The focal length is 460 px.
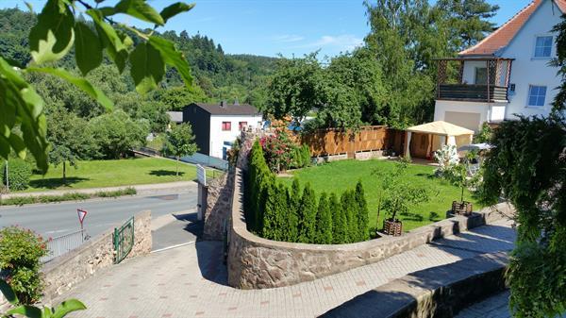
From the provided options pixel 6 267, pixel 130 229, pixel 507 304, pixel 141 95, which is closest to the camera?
pixel 141 95

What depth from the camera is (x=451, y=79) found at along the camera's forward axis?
41.1 metres

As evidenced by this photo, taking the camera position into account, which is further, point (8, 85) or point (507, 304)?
point (507, 304)

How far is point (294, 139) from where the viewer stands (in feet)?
73.5

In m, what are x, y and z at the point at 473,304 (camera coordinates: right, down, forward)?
(3.33, 2.54, 8.12)

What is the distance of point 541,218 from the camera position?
5379 mm

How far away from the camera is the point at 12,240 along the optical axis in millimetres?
11461

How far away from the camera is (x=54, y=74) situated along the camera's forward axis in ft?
3.51

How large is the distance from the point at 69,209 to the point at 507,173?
32.6m

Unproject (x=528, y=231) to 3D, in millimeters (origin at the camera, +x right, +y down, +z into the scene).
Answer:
(2868, 848, 5418)

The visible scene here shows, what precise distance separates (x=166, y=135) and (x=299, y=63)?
88.8 feet

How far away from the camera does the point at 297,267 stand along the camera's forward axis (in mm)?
12297

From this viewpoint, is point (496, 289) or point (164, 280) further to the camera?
point (164, 280)

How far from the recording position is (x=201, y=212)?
90.2 ft

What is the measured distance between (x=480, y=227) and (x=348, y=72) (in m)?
14.0

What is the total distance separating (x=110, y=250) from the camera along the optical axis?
55.4ft

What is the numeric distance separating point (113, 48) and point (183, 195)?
39.3 meters

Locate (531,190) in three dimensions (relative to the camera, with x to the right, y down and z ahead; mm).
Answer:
(2790, 349, 5211)

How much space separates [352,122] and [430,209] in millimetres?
8996

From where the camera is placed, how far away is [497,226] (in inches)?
623

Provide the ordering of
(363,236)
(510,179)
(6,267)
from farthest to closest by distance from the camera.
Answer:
(363,236), (6,267), (510,179)

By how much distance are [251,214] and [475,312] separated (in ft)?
30.7
